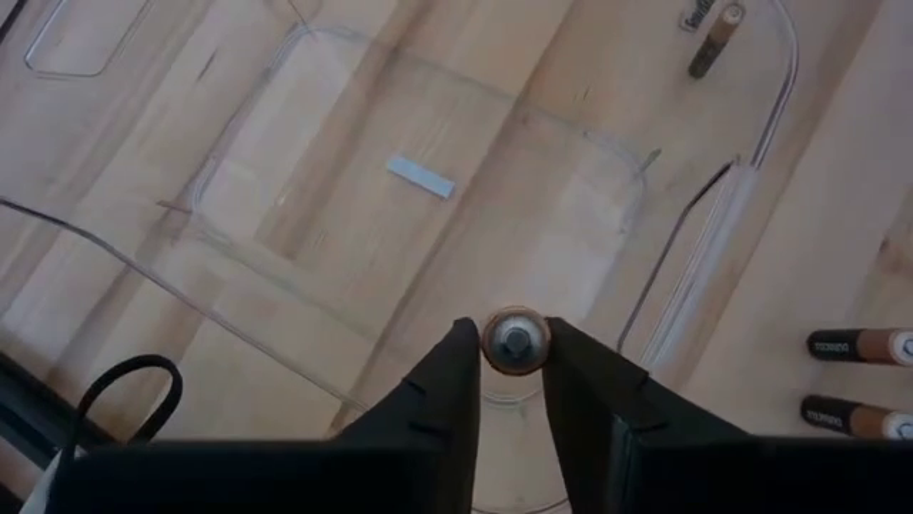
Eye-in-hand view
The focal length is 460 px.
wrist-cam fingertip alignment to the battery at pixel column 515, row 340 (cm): right by 0.1, then up by 0.8
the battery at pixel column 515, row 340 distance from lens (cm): 9.4
